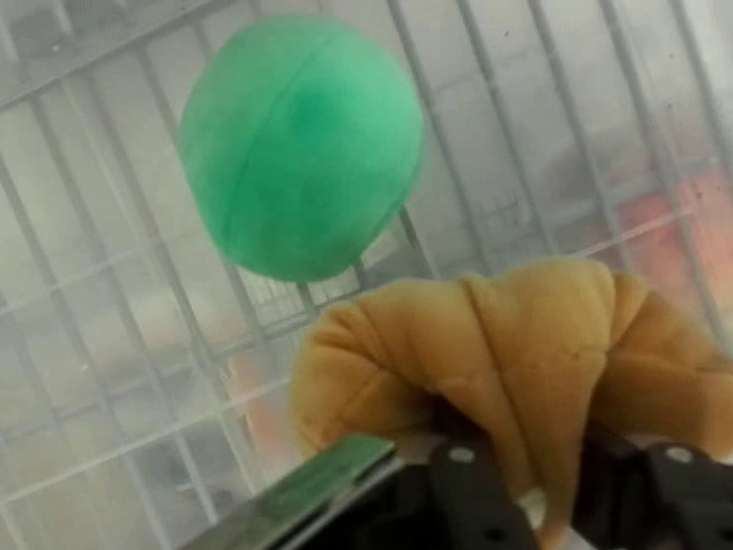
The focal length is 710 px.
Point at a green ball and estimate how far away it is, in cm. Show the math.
Pixel: (305, 146)
Opposite edges: (191, 92), (404, 204)
Apparent size = √((404 − 191)² + (204 − 92)²) = 241 px
Actual size ≈ 6.6 cm
Depth = focal length × actual size ÷ apparent size = 710 × 6.6 ÷ 241 = 19.4 cm
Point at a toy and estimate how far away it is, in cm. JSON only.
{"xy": [532, 335], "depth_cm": 14.7}
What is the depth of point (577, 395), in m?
0.143
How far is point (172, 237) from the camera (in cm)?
24.7
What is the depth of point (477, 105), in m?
0.234
